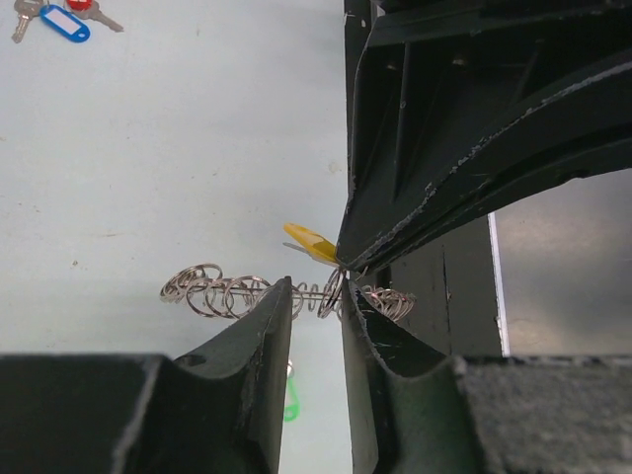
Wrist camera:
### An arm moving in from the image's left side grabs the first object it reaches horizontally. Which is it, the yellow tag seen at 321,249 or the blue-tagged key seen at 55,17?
The blue-tagged key.

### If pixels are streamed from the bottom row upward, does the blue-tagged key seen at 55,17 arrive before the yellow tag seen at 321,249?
No.

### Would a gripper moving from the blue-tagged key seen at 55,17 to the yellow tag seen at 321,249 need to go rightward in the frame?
Yes.

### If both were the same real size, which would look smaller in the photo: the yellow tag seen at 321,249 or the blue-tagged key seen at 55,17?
The blue-tagged key.

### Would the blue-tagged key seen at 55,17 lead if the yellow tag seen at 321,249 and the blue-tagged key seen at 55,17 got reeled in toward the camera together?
No.

